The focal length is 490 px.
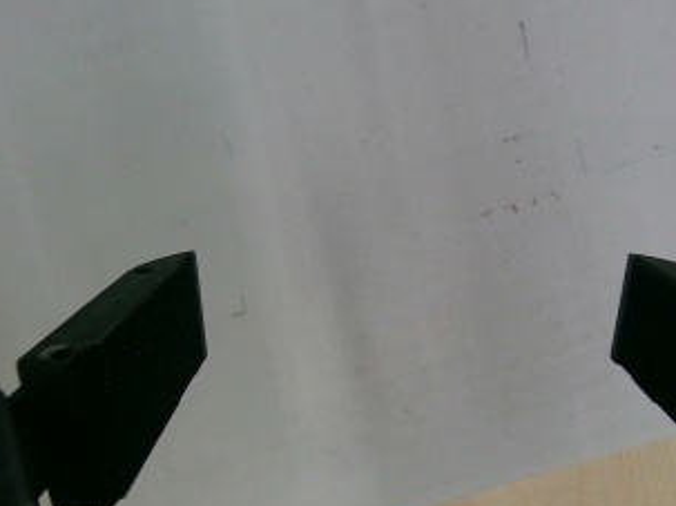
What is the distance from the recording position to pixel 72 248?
0.195 metres

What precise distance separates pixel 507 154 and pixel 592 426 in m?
0.122

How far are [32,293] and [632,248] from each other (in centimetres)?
24.4

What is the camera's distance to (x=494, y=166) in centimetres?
19.3

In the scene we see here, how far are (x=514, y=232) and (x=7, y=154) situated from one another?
20.1 centimetres

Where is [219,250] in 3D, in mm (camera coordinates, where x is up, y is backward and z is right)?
(1, -195, -47)

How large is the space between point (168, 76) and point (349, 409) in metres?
0.150

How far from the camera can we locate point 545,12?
0.615ft

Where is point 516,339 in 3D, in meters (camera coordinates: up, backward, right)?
(-0.036, -0.199, 0.075)

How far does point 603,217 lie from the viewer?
0.639 feet

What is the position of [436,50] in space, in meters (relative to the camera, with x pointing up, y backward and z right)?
(0.080, -0.188, 0.039)

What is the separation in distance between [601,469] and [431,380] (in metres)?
0.086

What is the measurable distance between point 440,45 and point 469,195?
60 millimetres

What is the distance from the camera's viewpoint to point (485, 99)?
19.0 centimetres

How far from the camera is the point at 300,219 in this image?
0.638ft

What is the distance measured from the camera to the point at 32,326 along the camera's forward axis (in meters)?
0.197

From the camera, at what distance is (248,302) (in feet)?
0.648

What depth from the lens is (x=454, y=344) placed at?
200 mm
